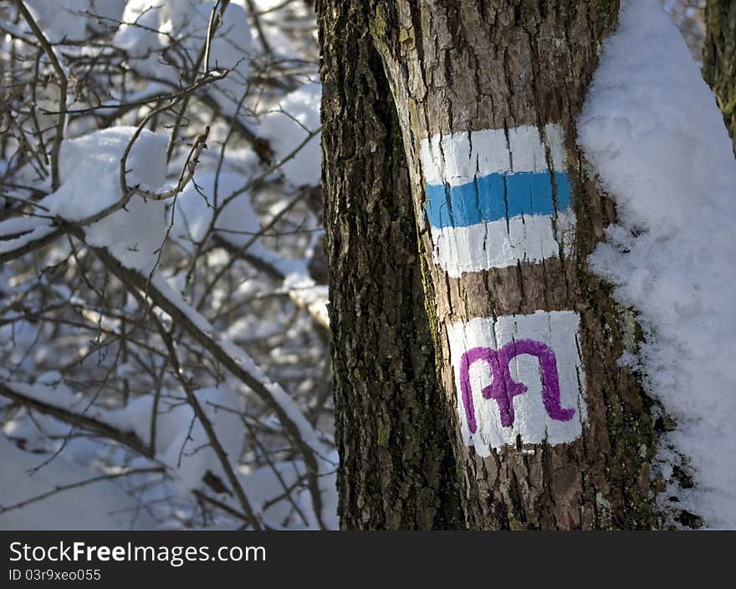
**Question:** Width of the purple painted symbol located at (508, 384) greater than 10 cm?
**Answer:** No.

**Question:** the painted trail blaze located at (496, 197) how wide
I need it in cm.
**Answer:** 9.9

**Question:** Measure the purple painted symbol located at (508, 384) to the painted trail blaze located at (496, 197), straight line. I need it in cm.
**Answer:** 13.2

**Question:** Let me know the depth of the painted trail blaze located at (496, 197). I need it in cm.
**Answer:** 82.4

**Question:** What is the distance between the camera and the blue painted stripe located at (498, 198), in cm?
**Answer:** 82.4

